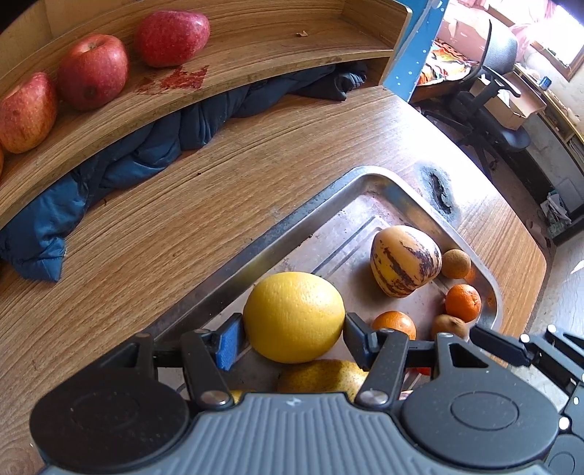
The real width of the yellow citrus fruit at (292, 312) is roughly 5.3 cm.
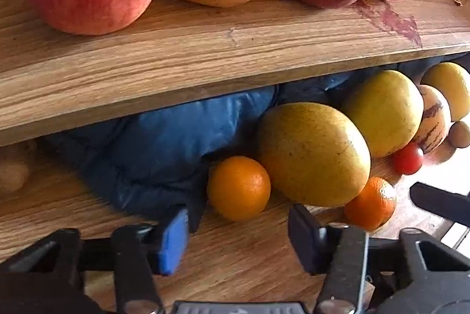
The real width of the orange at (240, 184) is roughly 3.2 cm.
